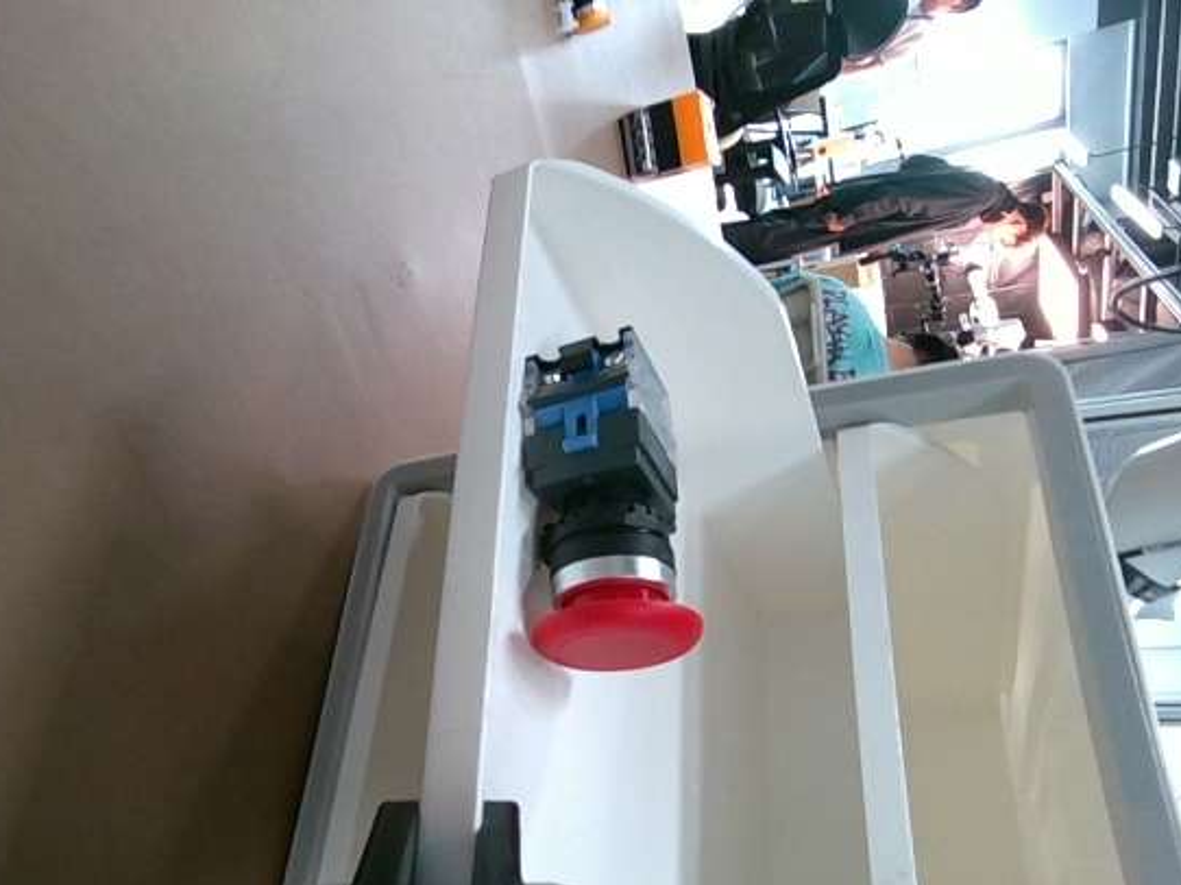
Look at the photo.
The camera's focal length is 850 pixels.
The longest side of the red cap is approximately 3.9cm.
